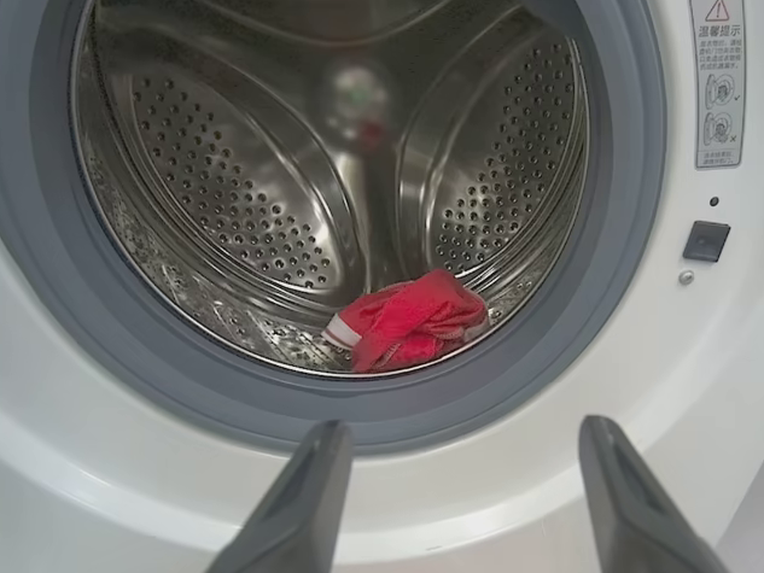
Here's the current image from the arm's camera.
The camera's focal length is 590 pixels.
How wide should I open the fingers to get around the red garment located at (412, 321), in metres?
0.06 metres
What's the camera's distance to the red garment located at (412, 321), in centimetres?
40 centimetres
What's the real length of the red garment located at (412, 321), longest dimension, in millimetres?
100 millimetres
